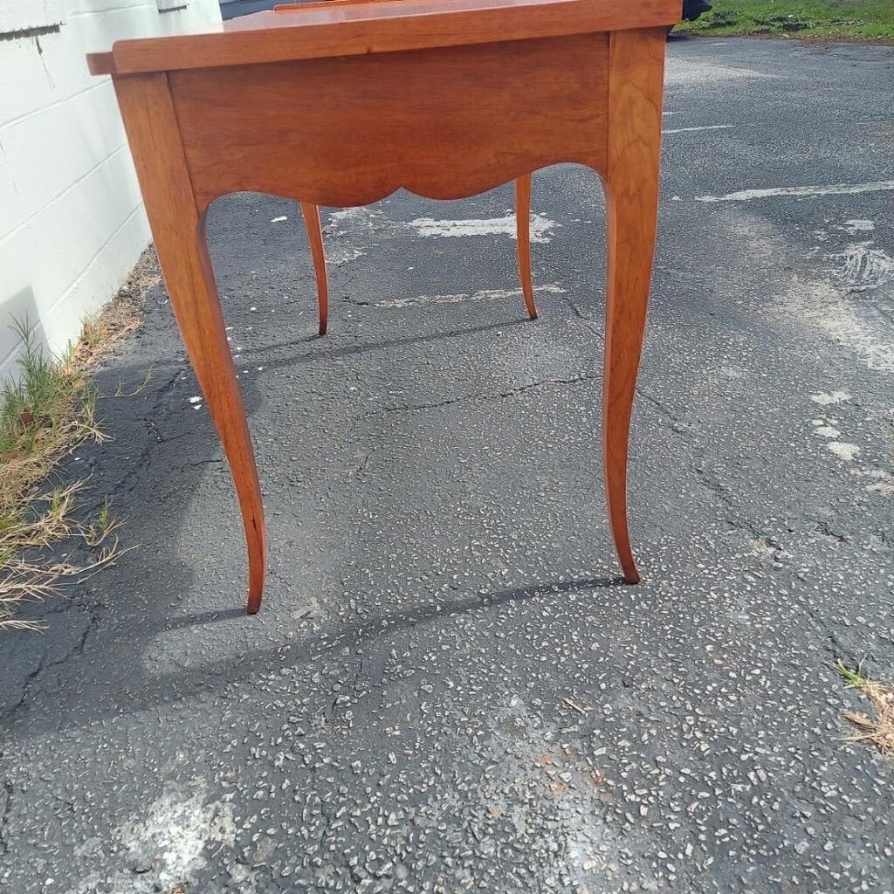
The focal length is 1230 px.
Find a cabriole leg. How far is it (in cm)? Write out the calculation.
Position in the image: (195, 292)
Endpoints: (137, 78), (257, 605)
Size in the image = √((257 - 137)² + (605 - 78)²) = 540 px
Actual size ≈ 69.0 cm
Depth = focal length × actual size / size in the image = 1230 × 69.0 / 540 = 157.2 cm
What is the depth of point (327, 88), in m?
1.463
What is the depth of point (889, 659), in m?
1.642
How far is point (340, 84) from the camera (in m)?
1.462
